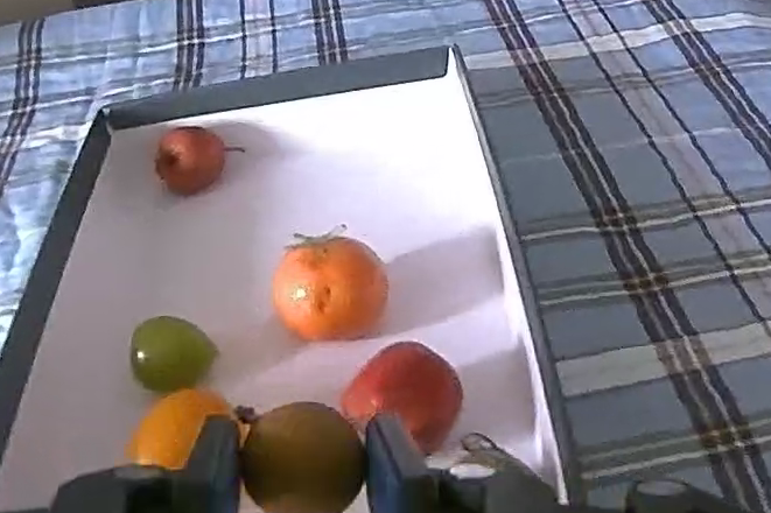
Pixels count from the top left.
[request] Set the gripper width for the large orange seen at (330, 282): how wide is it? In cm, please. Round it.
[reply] 4 centimetres
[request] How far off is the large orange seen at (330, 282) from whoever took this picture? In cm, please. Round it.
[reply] 29 centimetres
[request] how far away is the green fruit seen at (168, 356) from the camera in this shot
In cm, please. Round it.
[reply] 30 centimetres
